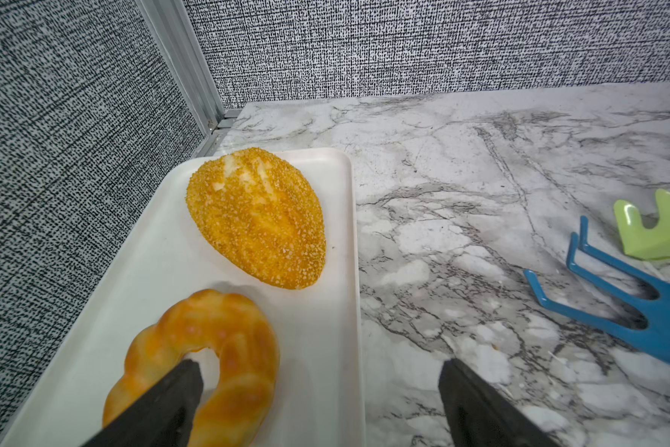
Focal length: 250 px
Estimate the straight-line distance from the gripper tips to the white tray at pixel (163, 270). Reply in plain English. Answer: 0.188m away.
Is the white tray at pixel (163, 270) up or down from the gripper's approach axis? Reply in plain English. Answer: It's down.
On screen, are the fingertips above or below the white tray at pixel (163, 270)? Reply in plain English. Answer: The fingertips appear below the white tray at pixel (163, 270) in the picture.
